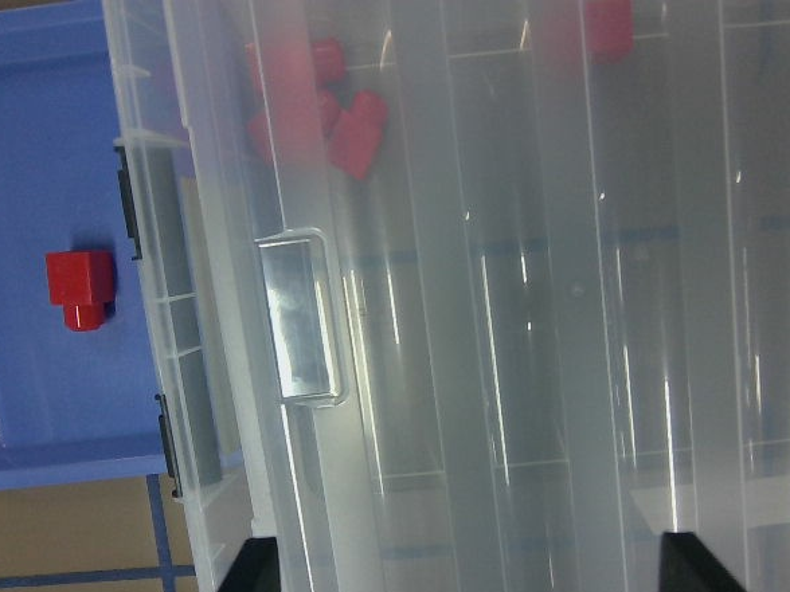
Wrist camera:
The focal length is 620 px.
**Question:** nearest to the jaws — the blue tray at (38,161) or the red block?
**Answer:** The red block

